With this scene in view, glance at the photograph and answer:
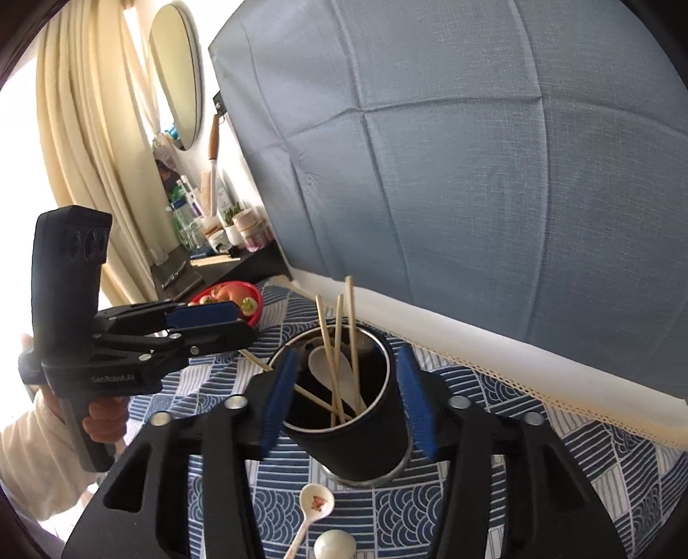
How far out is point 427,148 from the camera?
250mm

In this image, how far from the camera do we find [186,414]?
0.362 metres

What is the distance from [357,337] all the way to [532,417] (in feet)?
0.531

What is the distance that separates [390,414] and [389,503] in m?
0.146

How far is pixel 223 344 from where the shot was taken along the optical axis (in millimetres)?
146

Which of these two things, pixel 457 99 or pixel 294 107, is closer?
pixel 457 99

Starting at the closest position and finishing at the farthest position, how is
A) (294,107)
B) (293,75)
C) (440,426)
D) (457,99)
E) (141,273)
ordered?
(440,426), (457,99), (293,75), (294,107), (141,273)

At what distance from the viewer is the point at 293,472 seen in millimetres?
263

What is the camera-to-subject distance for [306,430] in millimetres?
152

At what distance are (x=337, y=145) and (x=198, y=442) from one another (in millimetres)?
366

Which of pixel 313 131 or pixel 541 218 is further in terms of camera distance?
pixel 313 131

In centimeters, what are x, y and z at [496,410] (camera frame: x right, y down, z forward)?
(18.4, 15.1, 25.5)

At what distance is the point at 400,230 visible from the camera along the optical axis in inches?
14.00

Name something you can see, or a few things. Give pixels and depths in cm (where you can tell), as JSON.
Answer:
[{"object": "plain white spoon", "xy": [333, 546]}, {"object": "picture spoon", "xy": [316, 503], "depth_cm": 22.2}, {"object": "black metal cup", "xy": [361, 447], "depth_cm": 16.8}]

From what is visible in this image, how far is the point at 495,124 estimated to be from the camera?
181 millimetres

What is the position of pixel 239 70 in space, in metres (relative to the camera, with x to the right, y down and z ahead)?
(-0.200, -0.416, 0.354)

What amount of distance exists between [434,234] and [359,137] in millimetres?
157

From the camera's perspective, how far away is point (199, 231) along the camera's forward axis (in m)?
0.807
